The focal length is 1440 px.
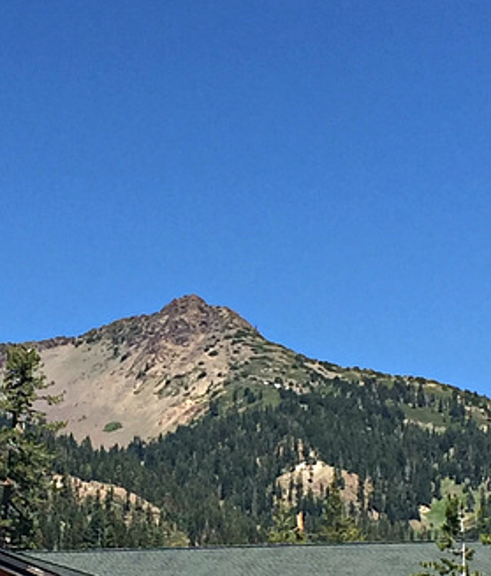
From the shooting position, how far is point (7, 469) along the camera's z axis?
215 ft

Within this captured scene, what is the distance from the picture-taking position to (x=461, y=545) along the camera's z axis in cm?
3143

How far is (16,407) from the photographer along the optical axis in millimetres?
65210

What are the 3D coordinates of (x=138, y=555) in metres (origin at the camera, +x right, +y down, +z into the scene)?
(-2.99, 7.45, 39.72)

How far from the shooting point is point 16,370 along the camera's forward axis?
66.4 m

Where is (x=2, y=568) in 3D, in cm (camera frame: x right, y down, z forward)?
(-543, 627, 3178)

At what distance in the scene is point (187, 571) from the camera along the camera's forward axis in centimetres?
3794

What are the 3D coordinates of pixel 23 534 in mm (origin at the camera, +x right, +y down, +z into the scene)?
(-10340, 11499, 66313)

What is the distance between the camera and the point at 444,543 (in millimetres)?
29826

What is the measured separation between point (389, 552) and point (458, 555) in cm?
664

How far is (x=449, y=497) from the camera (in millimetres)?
29944

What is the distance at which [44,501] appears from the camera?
6821 centimetres

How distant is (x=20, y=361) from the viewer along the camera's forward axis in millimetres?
66038
